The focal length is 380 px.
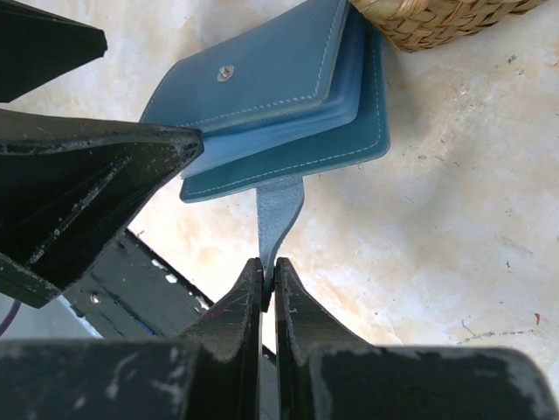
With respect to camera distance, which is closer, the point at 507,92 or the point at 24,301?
the point at 24,301

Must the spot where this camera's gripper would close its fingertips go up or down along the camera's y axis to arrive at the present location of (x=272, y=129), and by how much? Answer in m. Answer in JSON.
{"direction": "up", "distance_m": 0.052}

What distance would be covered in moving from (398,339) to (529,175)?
3.90 inches

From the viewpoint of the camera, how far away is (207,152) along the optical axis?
0.536 ft

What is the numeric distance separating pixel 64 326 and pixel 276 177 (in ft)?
1.114

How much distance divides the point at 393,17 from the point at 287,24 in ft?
0.169

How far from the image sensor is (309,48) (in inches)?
5.37

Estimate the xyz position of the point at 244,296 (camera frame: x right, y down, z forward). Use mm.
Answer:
(-9, 23, 101)

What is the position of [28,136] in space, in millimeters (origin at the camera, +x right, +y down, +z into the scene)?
(-66, -19, 99)

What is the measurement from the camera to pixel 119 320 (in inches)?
12.54

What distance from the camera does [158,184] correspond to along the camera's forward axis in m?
0.152

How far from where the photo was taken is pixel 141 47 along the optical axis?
9.56 inches

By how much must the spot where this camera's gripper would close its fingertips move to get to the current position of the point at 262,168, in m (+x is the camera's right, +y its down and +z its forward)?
(-0.004, -0.039, 0.010)

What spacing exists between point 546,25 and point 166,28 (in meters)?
0.194

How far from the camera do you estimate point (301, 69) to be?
0.133 meters

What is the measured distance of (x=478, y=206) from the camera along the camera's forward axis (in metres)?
0.158

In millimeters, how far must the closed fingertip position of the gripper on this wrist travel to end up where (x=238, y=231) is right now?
89

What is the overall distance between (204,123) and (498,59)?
117 millimetres

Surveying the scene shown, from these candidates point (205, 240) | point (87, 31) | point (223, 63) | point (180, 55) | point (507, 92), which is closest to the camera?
point (507, 92)

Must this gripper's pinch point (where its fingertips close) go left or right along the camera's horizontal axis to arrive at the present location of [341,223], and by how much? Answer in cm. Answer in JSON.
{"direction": "right", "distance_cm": 3.5}

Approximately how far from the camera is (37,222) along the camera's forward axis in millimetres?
122

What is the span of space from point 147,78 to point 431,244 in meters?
0.200

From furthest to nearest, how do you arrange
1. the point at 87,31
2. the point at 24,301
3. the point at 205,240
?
the point at 205,240 → the point at 87,31 → the point at 24,301

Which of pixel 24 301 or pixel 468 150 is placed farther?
pixel 468 150

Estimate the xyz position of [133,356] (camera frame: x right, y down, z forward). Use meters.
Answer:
(-0.013, 0.013, 0.032)

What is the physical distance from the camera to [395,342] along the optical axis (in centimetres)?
19.3

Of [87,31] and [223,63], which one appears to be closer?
[223,63]
